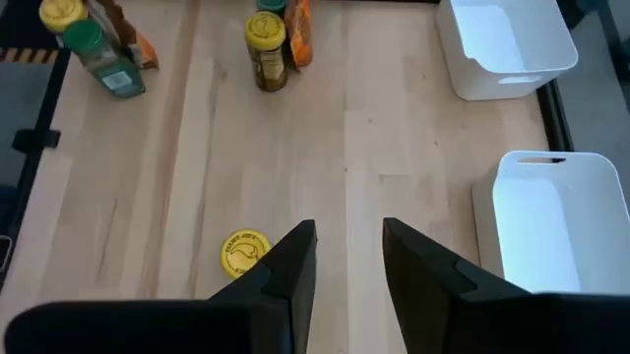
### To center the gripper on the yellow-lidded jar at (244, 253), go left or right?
left

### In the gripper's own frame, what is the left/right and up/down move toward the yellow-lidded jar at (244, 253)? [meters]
0.078 meters to the left / 0.116 meters down

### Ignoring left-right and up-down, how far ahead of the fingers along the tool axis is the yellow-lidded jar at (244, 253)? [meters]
approx. 0.161 meters

